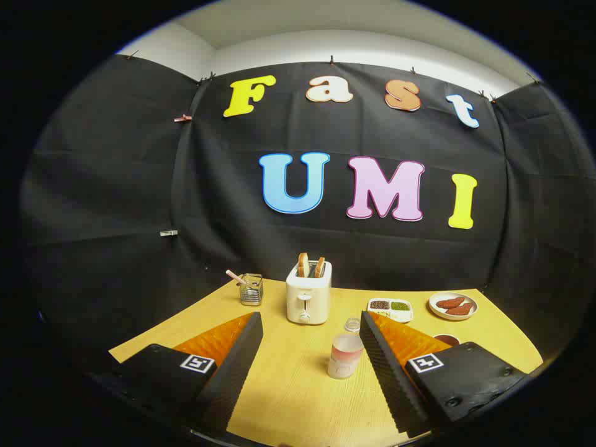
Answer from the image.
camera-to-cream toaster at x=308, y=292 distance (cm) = 50.3
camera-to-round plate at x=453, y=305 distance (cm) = 50.1
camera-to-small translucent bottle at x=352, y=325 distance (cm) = 28.7
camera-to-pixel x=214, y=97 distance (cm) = 91.5
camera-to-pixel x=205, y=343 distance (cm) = 9.0
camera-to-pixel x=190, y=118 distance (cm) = 92.7
